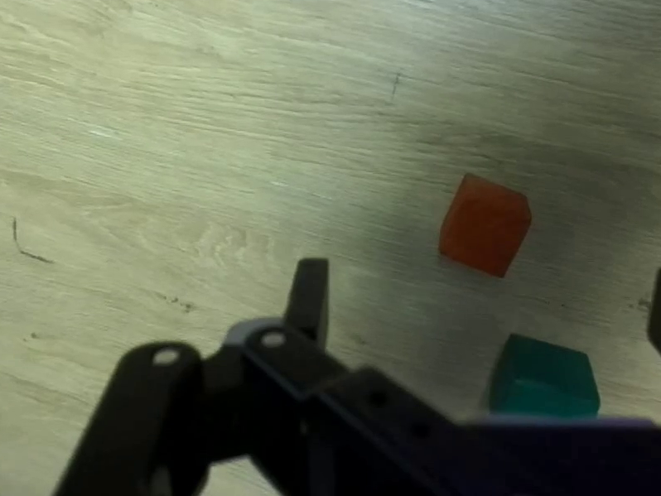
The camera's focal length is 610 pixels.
Input: Can you estimate how wide the small red-orange cube at x=485, y=226 actually is?
Output: Roughly 1.8 inches.
Input: Give me the direct distance from the dark green cube at x=547, y=379 to the wood-grain tabletop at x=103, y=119.
Output: Roughly 12.4 inches.
Input: What's the range from the camera to the dark green cube at x=547, y=379?
Output: Roughly 14.0 inches.
